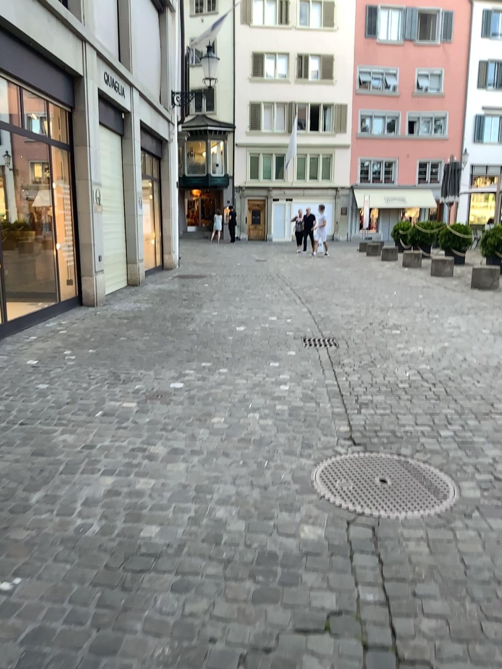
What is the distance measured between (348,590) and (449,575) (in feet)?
1.32

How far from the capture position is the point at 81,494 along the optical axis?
2604 millimetres

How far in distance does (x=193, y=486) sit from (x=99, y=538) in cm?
59

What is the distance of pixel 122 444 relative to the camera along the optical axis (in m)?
3.20

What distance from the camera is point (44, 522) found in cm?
235

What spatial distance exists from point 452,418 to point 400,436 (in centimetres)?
52

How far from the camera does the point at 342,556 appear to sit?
218 centimetres

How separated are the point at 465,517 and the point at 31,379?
3293mm

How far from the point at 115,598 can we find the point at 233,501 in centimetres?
80

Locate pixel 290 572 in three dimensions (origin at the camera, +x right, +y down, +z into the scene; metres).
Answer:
(0.15, 0.91, 2.07)

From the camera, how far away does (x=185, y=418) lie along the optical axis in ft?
12.0

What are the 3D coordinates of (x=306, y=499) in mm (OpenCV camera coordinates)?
(265, 815, 2637)

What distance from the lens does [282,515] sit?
248 centimetres

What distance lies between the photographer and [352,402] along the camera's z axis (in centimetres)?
408

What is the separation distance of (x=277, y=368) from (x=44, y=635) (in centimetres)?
335

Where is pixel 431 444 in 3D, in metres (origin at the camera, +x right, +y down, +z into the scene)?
(1.08, 0.69, 3.30)

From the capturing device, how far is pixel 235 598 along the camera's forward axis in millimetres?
1914

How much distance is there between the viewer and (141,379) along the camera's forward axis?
14.6 ft
